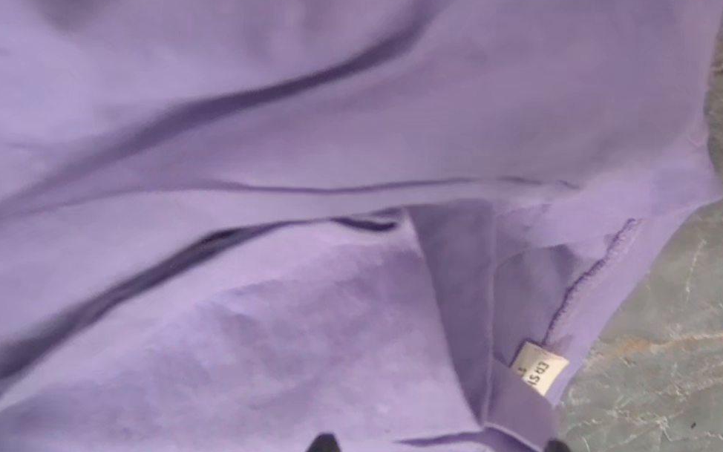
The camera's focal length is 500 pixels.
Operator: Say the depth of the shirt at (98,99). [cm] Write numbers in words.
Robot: ten centimetres
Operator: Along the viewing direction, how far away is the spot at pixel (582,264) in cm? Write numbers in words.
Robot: sixteen centimetres
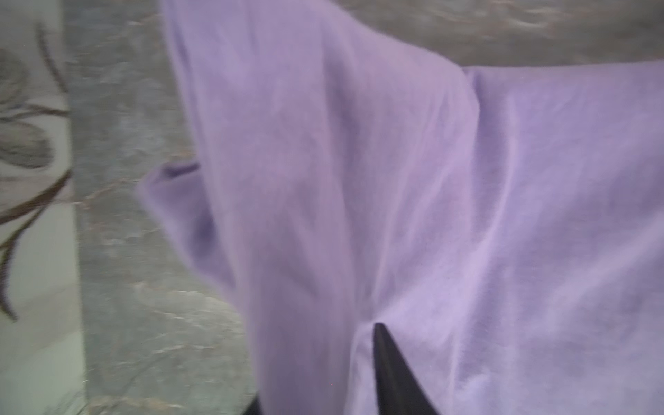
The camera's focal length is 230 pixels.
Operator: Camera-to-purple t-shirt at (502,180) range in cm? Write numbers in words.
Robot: eleven centimetres
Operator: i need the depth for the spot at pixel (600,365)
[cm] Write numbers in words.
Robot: twelve centimetres
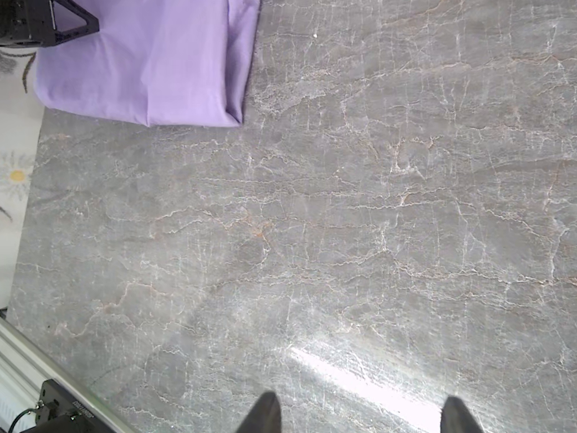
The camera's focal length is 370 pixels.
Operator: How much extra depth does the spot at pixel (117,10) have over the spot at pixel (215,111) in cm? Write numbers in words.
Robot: nine centimetres
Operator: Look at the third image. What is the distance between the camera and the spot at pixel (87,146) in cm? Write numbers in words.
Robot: sixty-four centimetres
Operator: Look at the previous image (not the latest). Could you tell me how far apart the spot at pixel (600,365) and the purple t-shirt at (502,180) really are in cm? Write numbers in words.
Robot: eleven centimetres
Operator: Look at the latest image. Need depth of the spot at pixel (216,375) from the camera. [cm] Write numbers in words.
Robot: forty-seven centimetres
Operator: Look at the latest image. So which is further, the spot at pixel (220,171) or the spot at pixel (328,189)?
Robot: the spot at pixel (220,171)
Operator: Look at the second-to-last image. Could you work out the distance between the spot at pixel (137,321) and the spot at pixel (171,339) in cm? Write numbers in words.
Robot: three centimetres
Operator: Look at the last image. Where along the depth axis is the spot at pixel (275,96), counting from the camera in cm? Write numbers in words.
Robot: forty-three centimetres
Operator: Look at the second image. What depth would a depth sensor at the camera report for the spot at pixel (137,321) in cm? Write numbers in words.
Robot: nineteen centimetres
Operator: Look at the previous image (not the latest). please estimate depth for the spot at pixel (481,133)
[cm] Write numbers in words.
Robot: twelve centimetres
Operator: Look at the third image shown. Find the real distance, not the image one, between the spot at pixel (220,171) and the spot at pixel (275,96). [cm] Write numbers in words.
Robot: eleven centimetres
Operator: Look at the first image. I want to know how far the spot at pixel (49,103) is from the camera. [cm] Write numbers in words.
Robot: ten centimetres
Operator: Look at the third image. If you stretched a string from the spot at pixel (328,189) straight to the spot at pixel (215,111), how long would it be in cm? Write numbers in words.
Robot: seventeen centimetres
